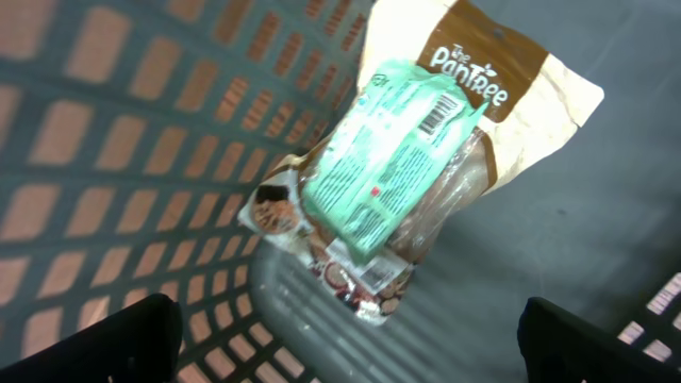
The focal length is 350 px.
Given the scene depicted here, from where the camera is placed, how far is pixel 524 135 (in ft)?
0.71

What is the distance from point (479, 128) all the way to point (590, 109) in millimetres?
78

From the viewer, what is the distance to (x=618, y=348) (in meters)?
0.07

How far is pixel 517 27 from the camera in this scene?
0.772 ft

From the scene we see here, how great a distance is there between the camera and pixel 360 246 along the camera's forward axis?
0.715 ft

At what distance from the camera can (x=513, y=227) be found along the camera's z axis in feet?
0.78

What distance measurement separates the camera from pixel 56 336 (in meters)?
0.17

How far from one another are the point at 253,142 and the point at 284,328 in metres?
0.17

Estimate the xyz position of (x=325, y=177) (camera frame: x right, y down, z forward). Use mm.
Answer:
(-11, -10, 233)

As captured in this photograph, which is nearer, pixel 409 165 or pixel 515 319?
pixel 409 165

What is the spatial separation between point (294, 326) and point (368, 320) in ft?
0.23

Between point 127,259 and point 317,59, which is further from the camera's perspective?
point 317,59

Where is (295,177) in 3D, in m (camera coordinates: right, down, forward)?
(-0.035, -0.011, 0.259)

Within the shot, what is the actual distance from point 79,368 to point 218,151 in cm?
14.8

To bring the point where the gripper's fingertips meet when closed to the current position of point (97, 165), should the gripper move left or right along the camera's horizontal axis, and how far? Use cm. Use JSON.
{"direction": "left", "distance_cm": 10.3}

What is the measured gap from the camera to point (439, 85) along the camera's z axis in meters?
0.21

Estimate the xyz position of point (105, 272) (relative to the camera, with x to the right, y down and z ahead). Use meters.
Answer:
(-0.125, 0.043, 0.181)

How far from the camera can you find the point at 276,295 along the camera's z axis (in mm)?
303

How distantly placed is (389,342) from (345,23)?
0.23 m

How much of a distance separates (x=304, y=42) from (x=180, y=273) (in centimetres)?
17.0

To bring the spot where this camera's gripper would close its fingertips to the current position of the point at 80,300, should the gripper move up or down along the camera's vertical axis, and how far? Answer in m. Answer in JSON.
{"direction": "down", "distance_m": 0.023}

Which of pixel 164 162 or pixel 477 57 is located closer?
pixel 164 162

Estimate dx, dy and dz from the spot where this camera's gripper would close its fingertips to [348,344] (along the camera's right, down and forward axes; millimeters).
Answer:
(7, 90, 186)

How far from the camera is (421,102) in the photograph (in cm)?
20.5

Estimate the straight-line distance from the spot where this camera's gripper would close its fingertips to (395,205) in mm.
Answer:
122
